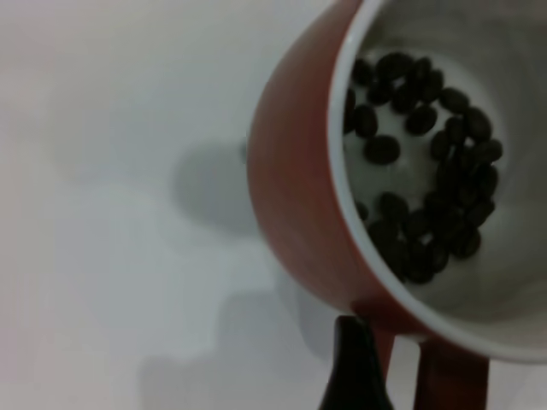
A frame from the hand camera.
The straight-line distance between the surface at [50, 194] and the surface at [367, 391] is 12 cm.
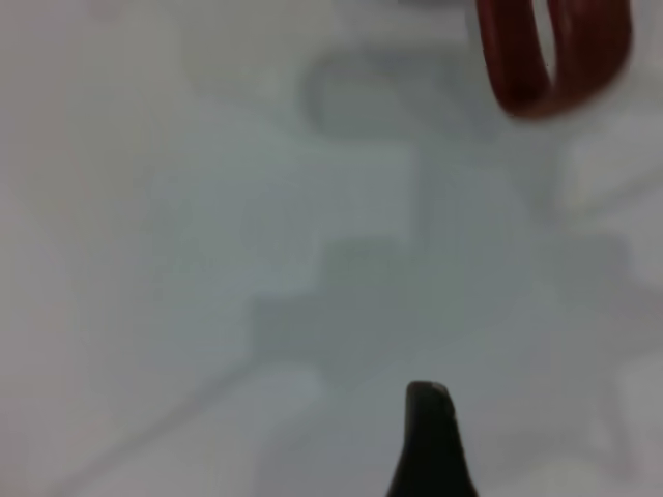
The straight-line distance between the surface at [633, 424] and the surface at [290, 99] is 17 cm.
